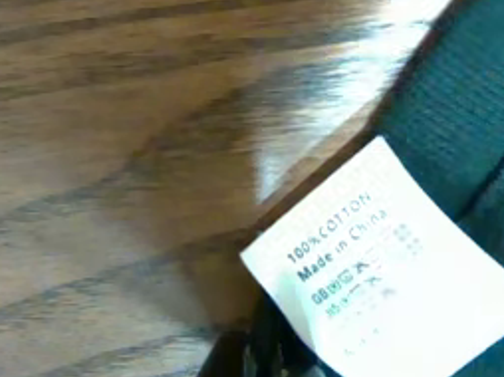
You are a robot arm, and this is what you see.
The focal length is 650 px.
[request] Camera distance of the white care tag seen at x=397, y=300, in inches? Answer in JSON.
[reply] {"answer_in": 3.3}
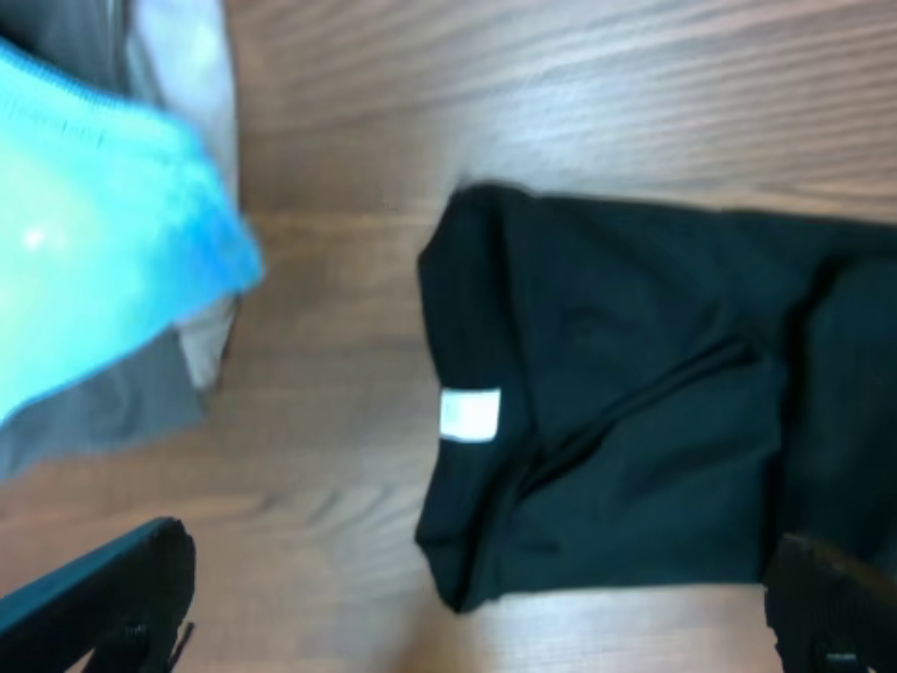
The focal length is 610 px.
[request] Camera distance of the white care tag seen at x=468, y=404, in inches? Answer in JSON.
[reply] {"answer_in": 13.3}
